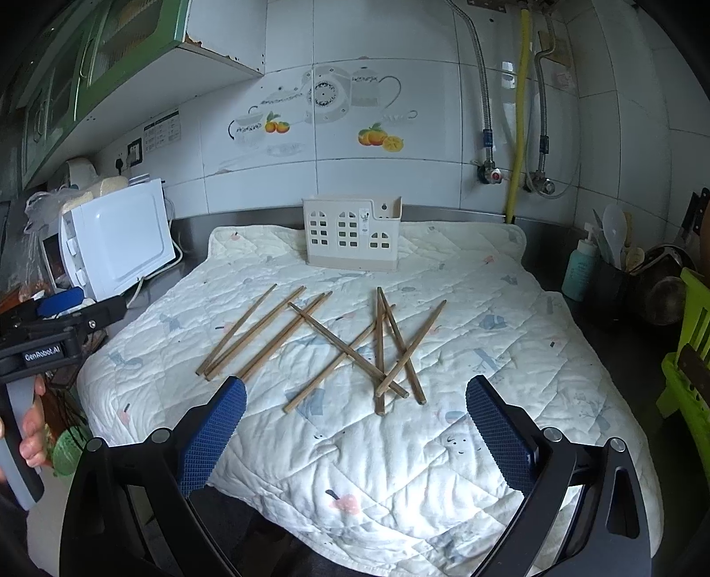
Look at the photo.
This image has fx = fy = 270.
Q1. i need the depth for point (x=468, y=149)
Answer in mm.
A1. 498 mm

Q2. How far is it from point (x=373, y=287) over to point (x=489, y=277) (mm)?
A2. 240 mm

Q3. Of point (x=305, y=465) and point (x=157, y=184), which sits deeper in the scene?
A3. point (x=157, y=184)

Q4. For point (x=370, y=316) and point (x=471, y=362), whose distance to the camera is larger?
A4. point (x=370, y=316)

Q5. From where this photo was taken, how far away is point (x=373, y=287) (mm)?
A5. 472 mm

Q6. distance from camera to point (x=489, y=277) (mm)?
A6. 498 mm

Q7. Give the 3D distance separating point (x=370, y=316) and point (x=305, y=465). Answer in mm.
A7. 235 mm

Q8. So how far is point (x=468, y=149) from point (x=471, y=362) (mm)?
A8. 470 mm

